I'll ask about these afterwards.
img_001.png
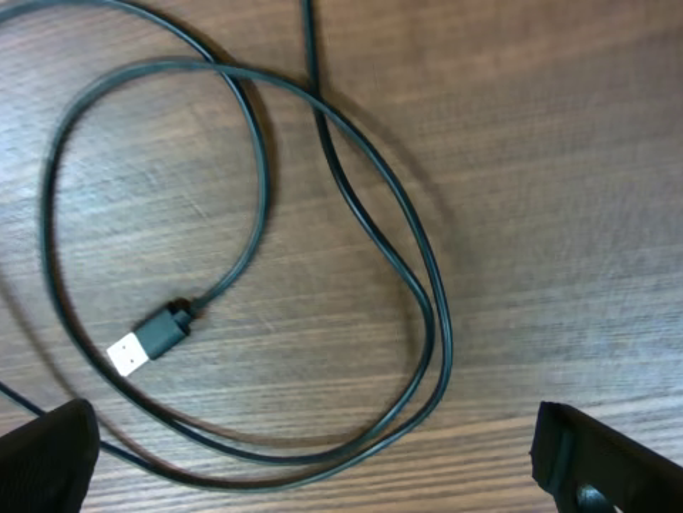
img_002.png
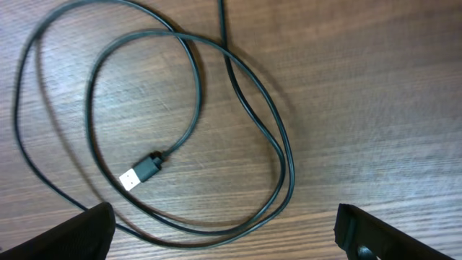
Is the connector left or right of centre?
Left.
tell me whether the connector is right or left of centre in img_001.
Left.
